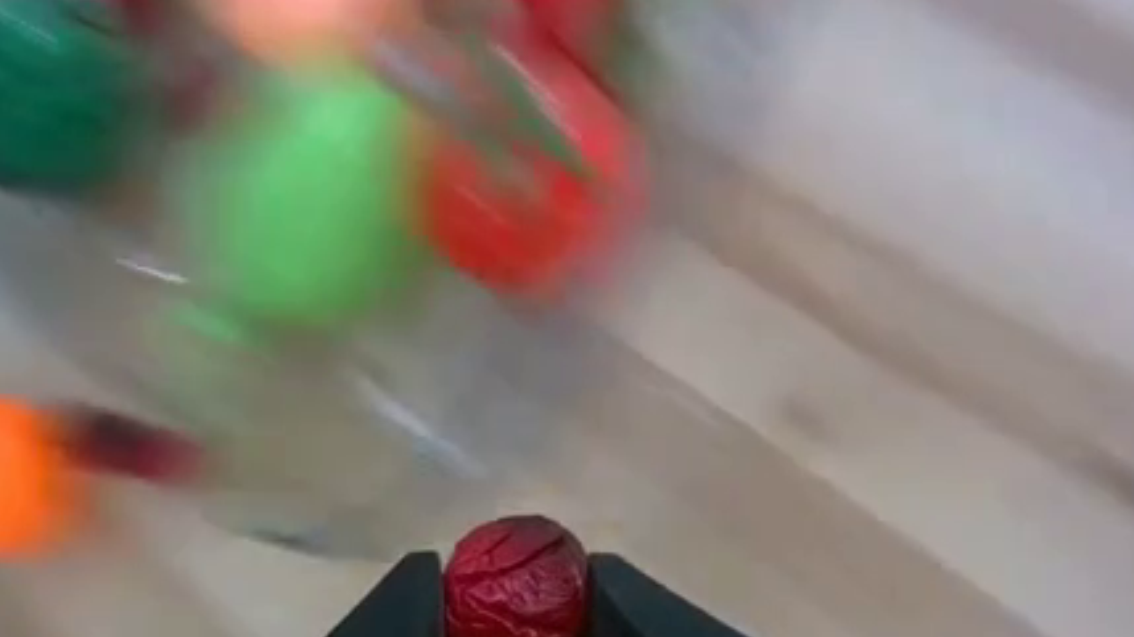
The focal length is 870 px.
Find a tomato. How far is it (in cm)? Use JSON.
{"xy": [516, 223], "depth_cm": 19.4}
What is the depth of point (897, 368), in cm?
21.5
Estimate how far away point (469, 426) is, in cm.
24.5
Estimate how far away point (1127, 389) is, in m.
0.200
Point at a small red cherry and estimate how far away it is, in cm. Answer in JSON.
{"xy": [516, 574], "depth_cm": 9.7}
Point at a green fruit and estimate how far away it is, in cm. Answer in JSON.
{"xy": [40, 59], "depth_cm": 23.1}
